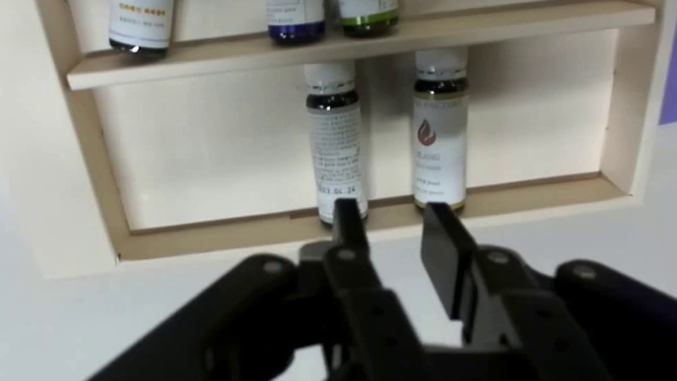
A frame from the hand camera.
<question>How far back from the lens is the text-labelled bottle at 338,144? No need to be exact. Say it as you would aloud.</question>
<answer>twenty-three centimetres</answer>
<question>Checking: how far is the spot at pixel 290,158 from my camera right now? No need to be exact. Say it as you would aloud.</question>
<answer>twenty-five centimetres</answer>
<question>The lengthwise divider at 522,28 is how far from the camera? No need to be exact. Say it as you would aloud.</question>
<answer>twenty-two centimetres</answer>
<question>Which one is more in the foreground, the light-wood tray at 209,154 or the spot at pixel 493,286?</question>
<answer>the spot at pixel 493,286</answer>
<question>Given 50 centimetres, is the gold-banded bottle at 442,148 nearer the camera than that?</question>
<answer>yes</answer>
<question>The spot at pixel 504,49 is how far from the camera? No need to be exact. Say it as you would aloud.</question>
<answer>twenty-four centimetres</answer>
<question>At what distance from the camera does the spot at pixel 410,340 appear? No need to be exact. Say it as you would aloud.</question>
<answer>nine centimetres</answer>
